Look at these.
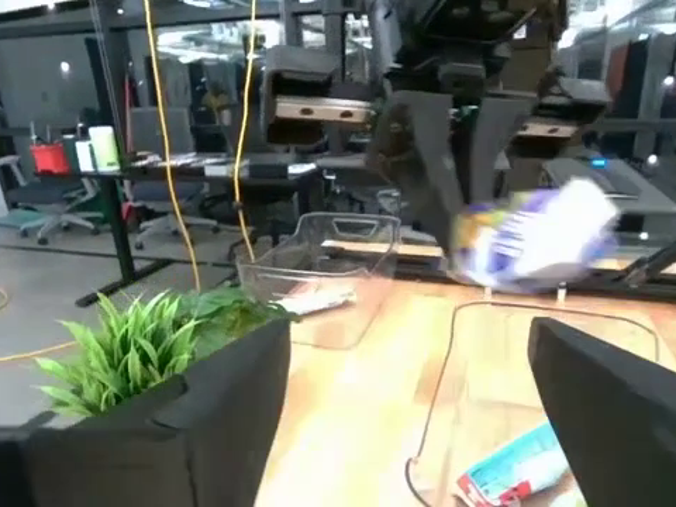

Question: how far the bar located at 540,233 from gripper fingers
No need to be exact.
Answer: About 2 inches from the bar located at 540,233.

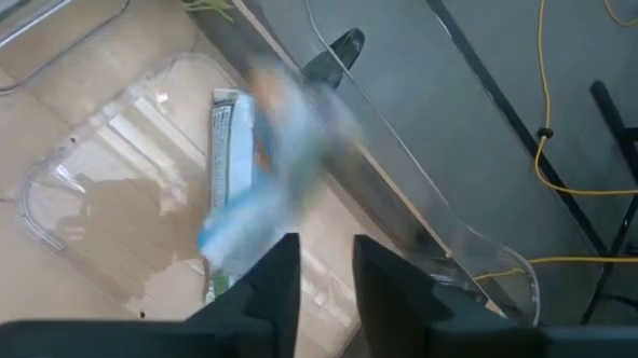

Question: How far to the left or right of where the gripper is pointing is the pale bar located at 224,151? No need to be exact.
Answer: Just about 2 inches to the left.

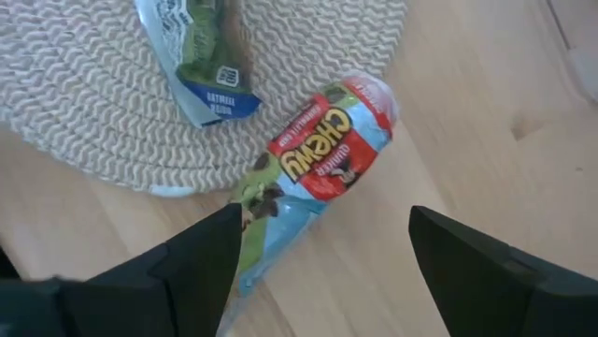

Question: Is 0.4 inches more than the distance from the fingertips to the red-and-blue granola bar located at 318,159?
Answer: no

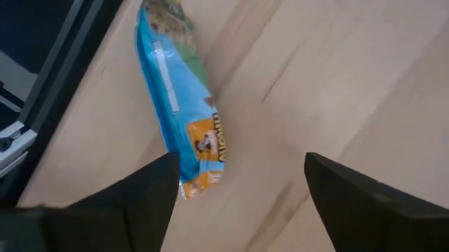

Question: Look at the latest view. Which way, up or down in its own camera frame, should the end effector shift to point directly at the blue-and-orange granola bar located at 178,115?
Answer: Move the hand up.

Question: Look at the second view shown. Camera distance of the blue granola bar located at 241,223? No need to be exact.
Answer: Estimated at 8 inches.

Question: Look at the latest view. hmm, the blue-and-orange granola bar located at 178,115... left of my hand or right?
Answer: Hmm, left.

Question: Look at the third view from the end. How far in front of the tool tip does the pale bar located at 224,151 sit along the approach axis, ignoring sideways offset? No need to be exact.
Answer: Close to 4 inches.

